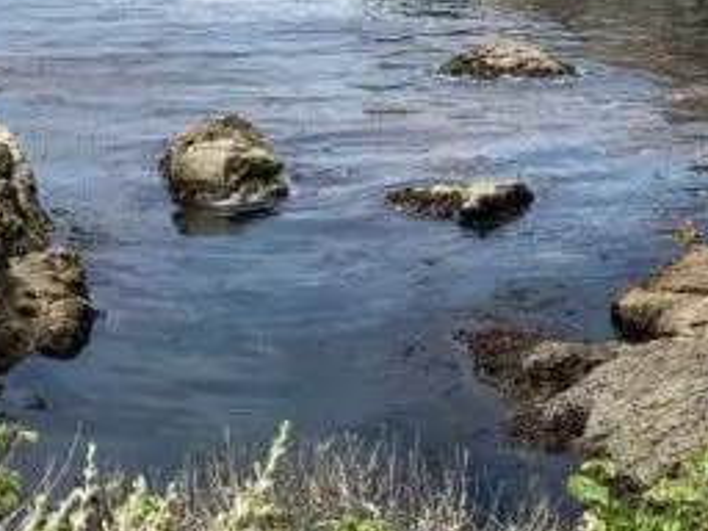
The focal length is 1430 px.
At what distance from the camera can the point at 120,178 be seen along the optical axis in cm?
2537

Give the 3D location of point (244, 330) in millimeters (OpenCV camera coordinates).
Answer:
(-1346, 798, 18417)

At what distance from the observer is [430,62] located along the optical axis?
37.7 metres

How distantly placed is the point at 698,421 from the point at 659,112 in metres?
19.3

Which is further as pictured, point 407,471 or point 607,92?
point 607,92

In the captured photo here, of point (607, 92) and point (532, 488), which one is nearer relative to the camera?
point (532, 488)

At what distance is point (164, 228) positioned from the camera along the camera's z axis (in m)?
22.5

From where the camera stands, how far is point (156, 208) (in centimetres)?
2352

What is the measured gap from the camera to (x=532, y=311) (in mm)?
19116

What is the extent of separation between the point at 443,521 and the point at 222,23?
34.7 metres

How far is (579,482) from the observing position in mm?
5877

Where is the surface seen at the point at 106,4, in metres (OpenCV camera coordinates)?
(-7.87, -8.39, 46.45)

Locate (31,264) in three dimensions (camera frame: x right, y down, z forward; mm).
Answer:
(-4043, -49, 18864)

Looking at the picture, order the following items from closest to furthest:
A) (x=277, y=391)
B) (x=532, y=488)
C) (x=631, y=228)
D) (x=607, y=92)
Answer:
(x=532, y=488) → (x=277, y=391) → (x=631, y=228) → (x=607, y=92)

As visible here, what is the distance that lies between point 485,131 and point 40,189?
9.49 meters

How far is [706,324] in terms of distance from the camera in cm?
1714

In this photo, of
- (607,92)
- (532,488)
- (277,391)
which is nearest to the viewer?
(532,488)

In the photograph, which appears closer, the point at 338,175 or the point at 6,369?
the point at 6,369

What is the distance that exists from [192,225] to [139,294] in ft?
10.4

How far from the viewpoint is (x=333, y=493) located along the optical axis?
1250 centimetres

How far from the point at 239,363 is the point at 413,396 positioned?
2234 millimetres

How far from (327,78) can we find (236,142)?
11196 mm

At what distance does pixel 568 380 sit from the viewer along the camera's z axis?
16.2 meters
